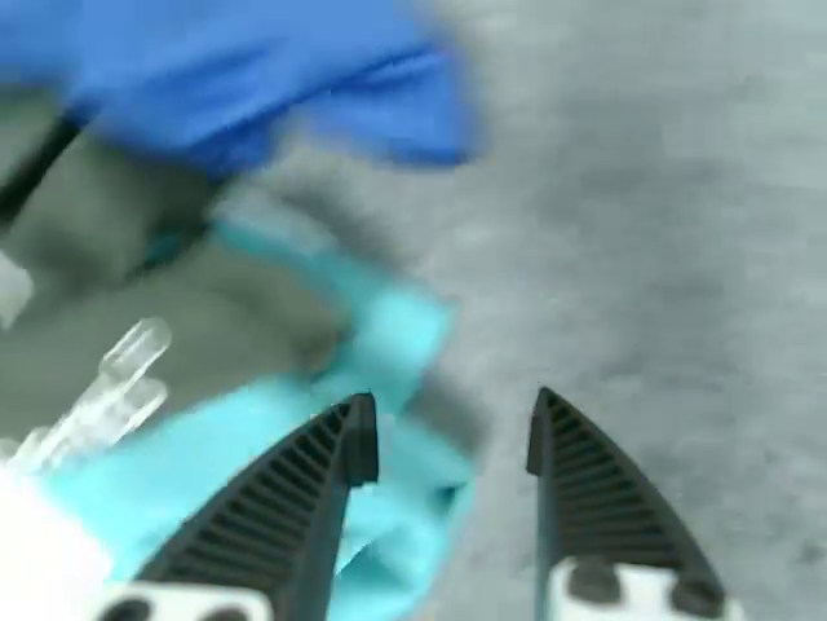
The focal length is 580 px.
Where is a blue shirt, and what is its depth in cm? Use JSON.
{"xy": [260, 78], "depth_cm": 20.4}
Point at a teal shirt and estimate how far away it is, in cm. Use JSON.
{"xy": [389, 337], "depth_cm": 24.8}
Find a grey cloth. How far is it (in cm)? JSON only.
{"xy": [131, 259], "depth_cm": 19.0}
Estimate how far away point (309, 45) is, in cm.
19.8
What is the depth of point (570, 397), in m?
0.258
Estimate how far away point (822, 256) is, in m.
0.251
